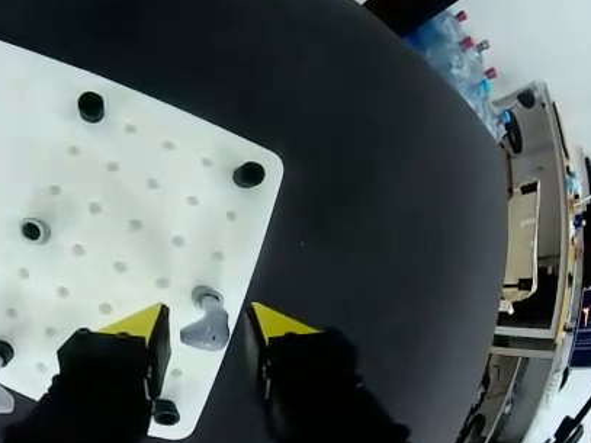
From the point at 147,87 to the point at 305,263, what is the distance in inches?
4.86

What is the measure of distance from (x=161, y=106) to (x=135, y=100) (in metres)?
0.013

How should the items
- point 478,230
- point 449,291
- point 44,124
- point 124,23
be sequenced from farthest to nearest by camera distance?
1. point 478,230
2. point 449,291
3. point 124,23
4. point 44,124

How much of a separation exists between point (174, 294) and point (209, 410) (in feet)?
0.225

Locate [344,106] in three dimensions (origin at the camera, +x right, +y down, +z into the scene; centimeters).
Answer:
(3.6, -7.5, 19.4)

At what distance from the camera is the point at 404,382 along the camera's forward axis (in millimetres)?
216

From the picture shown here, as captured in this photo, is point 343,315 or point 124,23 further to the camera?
point 343,315

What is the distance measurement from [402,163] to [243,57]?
137 mm

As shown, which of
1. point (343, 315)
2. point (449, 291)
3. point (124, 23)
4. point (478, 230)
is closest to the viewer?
point (124, 23)

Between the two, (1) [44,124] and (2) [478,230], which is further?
(2) [478,230]

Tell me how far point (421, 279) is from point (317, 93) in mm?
157

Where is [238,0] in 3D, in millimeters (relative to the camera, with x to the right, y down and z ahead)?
(-29, -144, 161)

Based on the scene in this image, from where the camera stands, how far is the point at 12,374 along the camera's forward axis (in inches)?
3.16

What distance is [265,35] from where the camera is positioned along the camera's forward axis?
6.59 inches

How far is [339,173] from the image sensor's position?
184 millimetres

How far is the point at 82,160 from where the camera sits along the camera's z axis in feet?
0.349

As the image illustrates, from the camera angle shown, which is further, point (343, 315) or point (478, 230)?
point (478, 230)

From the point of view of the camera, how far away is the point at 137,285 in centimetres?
11.7

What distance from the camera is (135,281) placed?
0.117 metres

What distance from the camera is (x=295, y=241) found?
6.48 inches

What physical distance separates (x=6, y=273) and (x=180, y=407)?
0.336ft

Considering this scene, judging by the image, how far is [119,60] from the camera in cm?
12.0

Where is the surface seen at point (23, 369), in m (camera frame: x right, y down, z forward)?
(-0.113, 0.072, 0.084)
